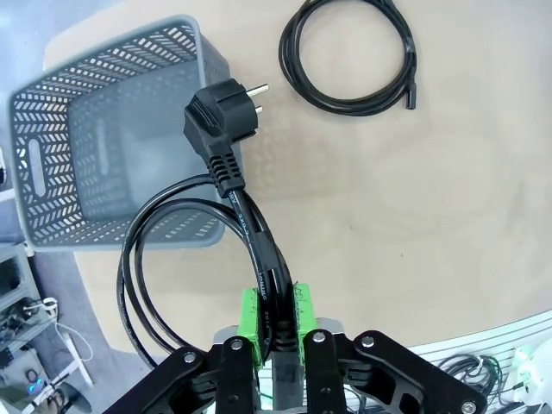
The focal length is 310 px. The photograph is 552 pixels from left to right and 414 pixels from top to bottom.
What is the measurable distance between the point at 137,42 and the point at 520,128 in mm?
491

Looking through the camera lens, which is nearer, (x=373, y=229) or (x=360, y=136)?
(x=360, y=136)

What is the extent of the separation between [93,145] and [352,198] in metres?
0.388

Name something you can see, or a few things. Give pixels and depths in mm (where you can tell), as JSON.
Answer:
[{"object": "tan table", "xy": [414, 224], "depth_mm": 382}, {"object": "grey lattice basket", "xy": [104, 60], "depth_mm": 293}, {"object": "thinner black coiled cable", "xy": [345, 105]}, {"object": "thick black power cable", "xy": [251, 235]}]

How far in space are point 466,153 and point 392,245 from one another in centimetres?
15.8

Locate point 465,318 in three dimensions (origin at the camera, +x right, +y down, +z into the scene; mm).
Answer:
(295, 167, 402)

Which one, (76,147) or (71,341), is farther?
(71,341)

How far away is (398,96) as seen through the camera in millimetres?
343

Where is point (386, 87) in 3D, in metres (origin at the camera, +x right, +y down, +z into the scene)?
(0.133, -0.148, 0.337)

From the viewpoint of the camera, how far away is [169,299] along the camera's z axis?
1.533 feet

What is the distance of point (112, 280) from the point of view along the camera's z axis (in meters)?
0.480

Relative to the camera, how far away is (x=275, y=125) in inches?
14.92

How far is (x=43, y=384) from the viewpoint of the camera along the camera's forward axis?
2.013 metres

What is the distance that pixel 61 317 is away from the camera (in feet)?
5.811

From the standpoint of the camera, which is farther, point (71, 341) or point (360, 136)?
point (71, 341)

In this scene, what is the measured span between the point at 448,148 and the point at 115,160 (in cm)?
46.4

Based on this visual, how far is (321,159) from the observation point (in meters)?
0.381

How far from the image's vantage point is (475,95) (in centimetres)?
32.8
